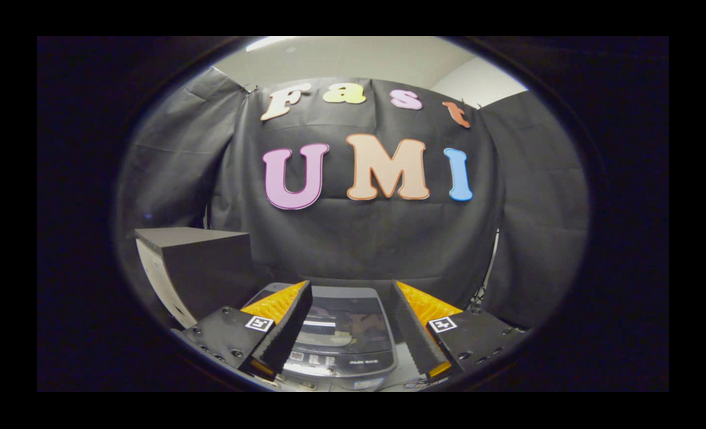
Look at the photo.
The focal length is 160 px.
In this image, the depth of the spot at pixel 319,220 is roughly 24.3 inches.
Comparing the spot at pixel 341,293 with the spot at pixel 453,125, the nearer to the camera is the spot at pixel 341,293.
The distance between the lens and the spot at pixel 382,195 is 23.7 inches.
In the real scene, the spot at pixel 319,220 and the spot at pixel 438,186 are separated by 20.5 inches, point to point.
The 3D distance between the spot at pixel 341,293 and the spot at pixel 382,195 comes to 16.6 inches.
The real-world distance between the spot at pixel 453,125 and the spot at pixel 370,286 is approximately 40.9 inches.
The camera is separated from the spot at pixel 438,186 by 24.5 inches.
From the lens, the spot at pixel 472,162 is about 25.2 inches away.
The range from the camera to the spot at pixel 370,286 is 24.5 inches.
